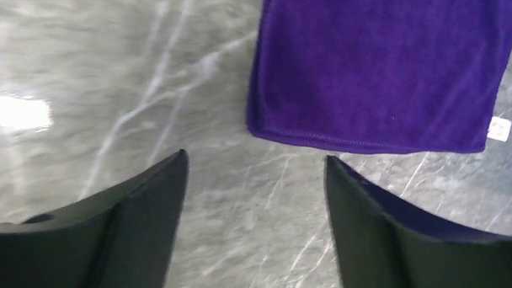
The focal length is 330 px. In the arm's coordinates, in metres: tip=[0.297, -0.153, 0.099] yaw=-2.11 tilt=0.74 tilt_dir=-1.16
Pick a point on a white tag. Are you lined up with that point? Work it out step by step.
White tag: pixel (500, 125)
Spot straight below the gripper: (199, 112)
Offset right in the picture ≈ 0.369 m
Offset up in the picture ≈ -0.060 m
Picture right, in the arm's axes = (cos(yaw), sin(yaw)) = (cos(-2.11), sin(-2.11)) = (-0.513, -0.858)
Picture up, in the arm's axes = (-sin(yaw), cos(yaw)) = (0.858, -0.513)
Move = offset right × picture right + offset up × picture up = 0.369 × (-0.513, -0.858) + (-0.060) × (0.858, -0.513) = (-0.241, -0.286) m
Target = tip + move = (0.297, -0.153) + (-0.241, -0.286) = (0.056, -0.439) m
Distance to move = √((-0.241)² + (-0.286)²) = 0.374 m
Lined up (within 0.02 m)? 0.374 ≥ 0.02, so no
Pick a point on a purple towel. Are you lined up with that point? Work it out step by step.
Purple towel: pixel (393, 14)
Spot straight below the gripper: (199, 112)
Offset right in the picture ≈ 0.158 m
Offset up in the picture ≈ 0.065 m
Picture right, in the arm's axes = (cos(yaw), sin(yaw)) = (cos(-2.11), sin(-2.11)) = (-0.513, -0.858)
Picture up, in the arm's axes = (-sin(yaw), cos(yaw)) = (0.858, -0.513)
Move = offset right × picture right + offset up × picture up = 0.158 × (-0.513, -0.858) + 0.065 × (0.858, -0.513) = (-0.025, -0.169) m
Target = tip + move = (0.297, -0.153) + (-0.025, -0.169) = (0.272, -0.322) m
Distance to move = √((-0.025)² + (-0.169)²) = 0.171 m
Lined up (within 0.02 m)? 0.171 ≥ 0.02, so no
